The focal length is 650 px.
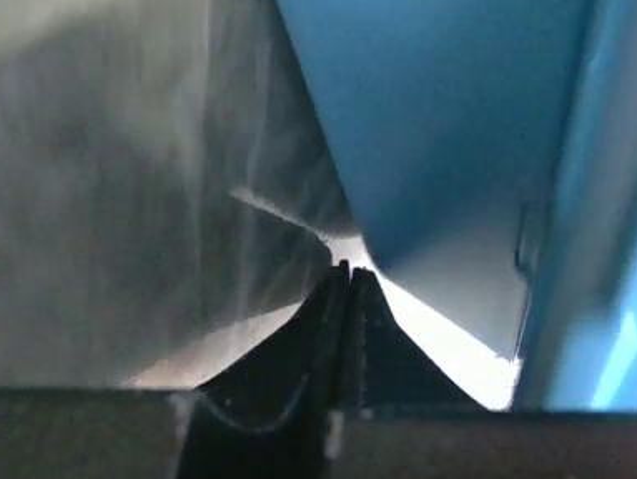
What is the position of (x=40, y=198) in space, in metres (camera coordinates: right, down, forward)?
(-0.031, -0.005, 0.075)

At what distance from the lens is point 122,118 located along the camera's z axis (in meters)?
0.078

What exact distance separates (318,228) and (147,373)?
0.141ft

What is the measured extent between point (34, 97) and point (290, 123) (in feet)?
0.148

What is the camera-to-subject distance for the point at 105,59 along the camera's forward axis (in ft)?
0.233

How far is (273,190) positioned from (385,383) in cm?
4.3

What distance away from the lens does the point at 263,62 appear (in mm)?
92

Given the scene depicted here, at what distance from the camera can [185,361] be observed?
120mm

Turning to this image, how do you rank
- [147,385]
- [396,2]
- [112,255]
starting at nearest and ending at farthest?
[396,2]
[112,255]
[147,385]

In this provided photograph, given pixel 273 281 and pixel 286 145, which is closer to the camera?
pixel 286 145

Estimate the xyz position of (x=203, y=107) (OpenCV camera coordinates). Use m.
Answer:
(-0.015, -0.018, 0.087)

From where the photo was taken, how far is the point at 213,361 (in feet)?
0.422

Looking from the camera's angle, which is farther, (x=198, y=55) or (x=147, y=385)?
(x=147, y=385)

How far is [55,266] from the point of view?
0.083 meters

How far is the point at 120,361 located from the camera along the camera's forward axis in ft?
0.342

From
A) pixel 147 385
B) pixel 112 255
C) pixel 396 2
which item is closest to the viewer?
pixel 396 2

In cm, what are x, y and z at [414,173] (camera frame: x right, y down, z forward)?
(1.4, -1.0, 9.5)

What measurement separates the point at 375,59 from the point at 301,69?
0.051 ft

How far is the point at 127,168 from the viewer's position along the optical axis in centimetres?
8.3

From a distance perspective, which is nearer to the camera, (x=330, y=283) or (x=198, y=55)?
(x=198, y=55)

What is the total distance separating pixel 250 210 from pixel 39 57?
49mm

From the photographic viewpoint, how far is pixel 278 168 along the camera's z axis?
11.0cm
